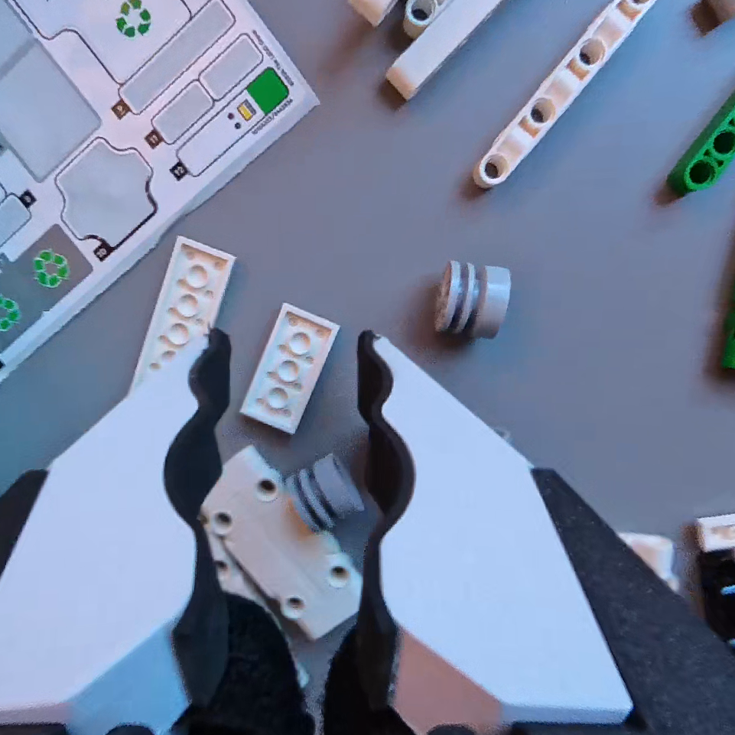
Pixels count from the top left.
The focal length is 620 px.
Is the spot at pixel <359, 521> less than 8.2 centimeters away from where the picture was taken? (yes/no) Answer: No.
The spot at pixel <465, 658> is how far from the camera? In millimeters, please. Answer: 67 millimeters.
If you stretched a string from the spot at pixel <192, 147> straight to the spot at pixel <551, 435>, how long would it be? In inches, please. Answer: 4.8 inches.
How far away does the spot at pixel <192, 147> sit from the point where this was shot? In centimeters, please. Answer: 15.9 centimeters.
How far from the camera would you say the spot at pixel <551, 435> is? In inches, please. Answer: 6.9 inches.
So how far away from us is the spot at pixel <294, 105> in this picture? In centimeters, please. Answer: 15.9 centimeters.
